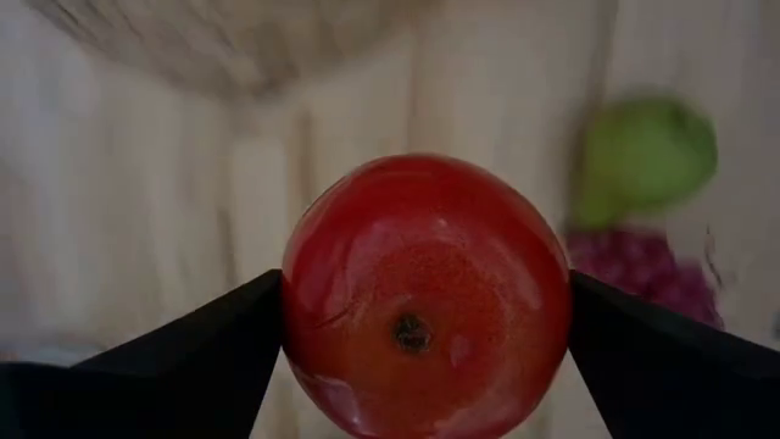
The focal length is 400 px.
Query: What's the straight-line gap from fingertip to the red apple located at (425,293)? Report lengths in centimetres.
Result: Roughly 1.6 centimeters.
